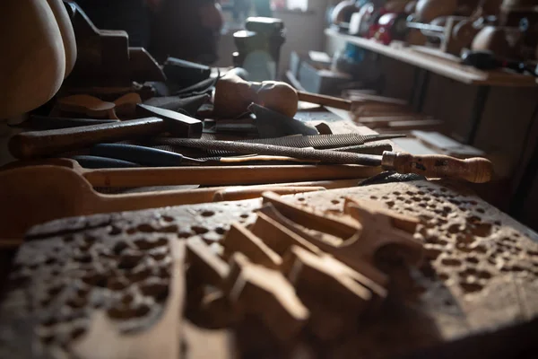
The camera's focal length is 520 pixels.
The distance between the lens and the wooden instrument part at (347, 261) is 43.0cm.
